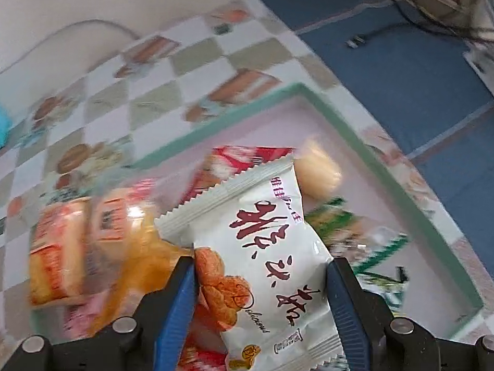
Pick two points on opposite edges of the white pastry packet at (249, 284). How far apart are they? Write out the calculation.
Physical size ≈ 5.1 cm
Edge pixels: (207, 304), (326, 250)
Apparent size = √((326 − 207)² + (304 − 250)²) = 131 px
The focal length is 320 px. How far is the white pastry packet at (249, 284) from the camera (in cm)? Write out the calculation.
Distance = focal length × physical size / apparent size = 320 × 5.1 / 131 = 12.5 cm
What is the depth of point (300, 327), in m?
0.114
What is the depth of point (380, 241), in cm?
17.1
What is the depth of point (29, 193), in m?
0.323
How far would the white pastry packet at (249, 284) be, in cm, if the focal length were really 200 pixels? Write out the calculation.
Distance = focal length × physical size / apparent size = 200 × 5.1 / 131 = 7.8 cm
